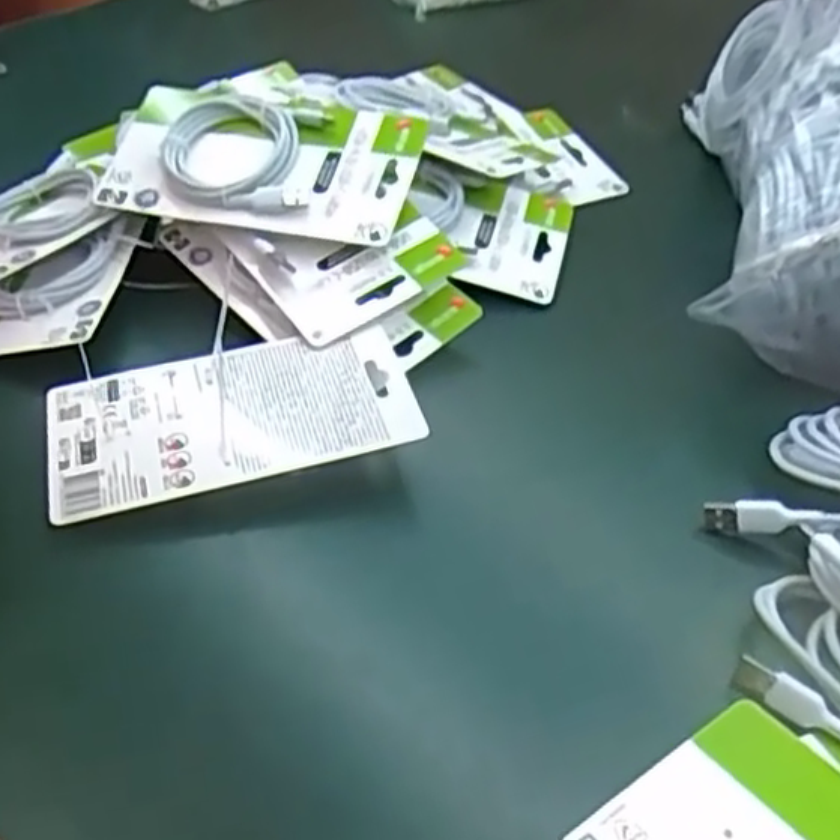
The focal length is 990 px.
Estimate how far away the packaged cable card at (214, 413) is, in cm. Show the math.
Opposite edges: (47, 464), (407, 378)
True size ≈ 18.6 cm
Size in pixels = √((407 - 47)² + (464 - 378)²) = 370 px
Depth = focal length · true size / size in pixels = 990 · 18.6 / 370 = 49.8 cm
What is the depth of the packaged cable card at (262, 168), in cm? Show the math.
Opposite edges: (116, 142), (412, 183)
True size ≈ 17.9 cm
Size in pixels = √((412 - 116)² + (183 - 142)²) = 299 px
Depth = focal length · true size / size in pixels = 990 · 17.9 / 299 = 59.3 cm
